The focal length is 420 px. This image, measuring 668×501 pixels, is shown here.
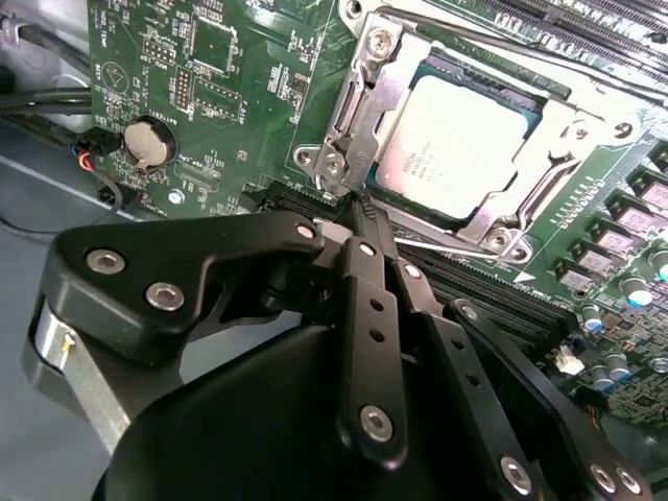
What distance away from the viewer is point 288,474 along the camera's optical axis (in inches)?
2.38

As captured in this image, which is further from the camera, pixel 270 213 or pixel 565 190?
pixel 565 190

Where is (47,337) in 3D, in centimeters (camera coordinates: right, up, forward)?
(-5.2, -1.7, 7.5)

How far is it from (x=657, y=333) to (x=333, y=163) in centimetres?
15.3

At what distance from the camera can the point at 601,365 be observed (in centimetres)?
18.8

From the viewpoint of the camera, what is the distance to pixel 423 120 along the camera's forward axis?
5.47 inches

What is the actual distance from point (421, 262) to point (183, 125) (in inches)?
4.62

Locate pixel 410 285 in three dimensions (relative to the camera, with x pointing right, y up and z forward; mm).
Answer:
(23, -11, 120)

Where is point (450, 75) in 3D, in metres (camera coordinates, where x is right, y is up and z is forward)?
(0.038, 0.055, 0.132)

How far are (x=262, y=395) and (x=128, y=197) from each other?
162 mm

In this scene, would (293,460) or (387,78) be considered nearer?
(293,460)

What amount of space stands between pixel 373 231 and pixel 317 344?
0.06 metres

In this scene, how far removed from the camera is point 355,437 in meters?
0.06

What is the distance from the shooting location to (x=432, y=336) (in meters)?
0.10

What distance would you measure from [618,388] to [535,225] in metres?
0.10

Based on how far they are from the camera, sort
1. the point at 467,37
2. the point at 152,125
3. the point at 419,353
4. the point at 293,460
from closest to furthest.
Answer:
the point at 293,460 < the point at 419,353 < the point at 467,37 < the point at 152,125

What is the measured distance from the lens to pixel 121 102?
6.91 inches

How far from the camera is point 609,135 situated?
0.13m

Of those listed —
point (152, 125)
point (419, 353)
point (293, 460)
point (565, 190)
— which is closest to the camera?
point (293, 460)

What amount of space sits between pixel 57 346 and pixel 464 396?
0.250ft

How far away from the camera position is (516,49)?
0.12m

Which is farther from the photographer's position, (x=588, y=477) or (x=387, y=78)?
(x=387, y=78)

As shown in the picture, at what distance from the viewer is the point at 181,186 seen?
0.19 metres
